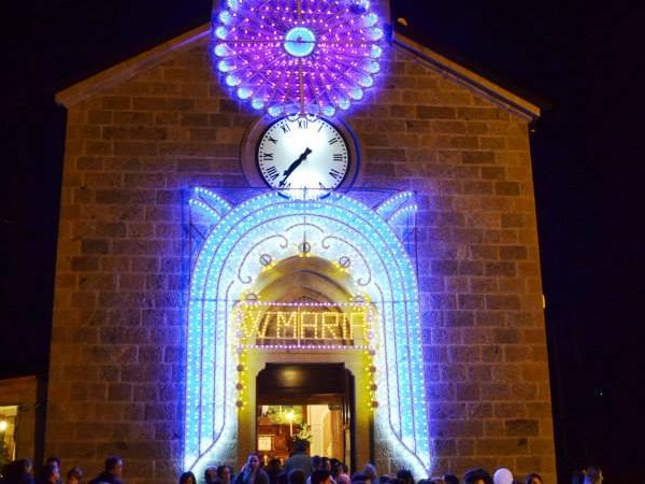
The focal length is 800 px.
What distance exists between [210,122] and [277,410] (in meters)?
9.82

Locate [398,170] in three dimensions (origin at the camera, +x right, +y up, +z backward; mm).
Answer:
(1103, 1040, -11571)

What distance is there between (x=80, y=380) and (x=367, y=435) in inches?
154

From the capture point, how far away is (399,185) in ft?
37.8

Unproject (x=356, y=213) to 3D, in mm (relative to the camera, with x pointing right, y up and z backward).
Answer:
(462, 388, -10841)

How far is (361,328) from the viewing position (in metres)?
11.3

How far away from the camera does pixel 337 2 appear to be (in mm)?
12014

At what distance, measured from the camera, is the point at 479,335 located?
1106 centimetres

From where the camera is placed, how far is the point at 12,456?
11742 mm

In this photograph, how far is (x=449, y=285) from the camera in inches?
441

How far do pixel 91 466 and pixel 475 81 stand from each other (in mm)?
7661

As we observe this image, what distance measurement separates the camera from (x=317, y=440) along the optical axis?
754 inches

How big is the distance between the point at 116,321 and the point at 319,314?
9.24 ft

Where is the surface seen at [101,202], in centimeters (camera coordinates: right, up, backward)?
(-306, 54, -1104)

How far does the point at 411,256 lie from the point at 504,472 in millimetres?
3883

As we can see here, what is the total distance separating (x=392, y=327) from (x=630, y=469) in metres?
8.29

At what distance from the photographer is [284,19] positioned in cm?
1179

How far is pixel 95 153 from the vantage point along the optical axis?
1123cm
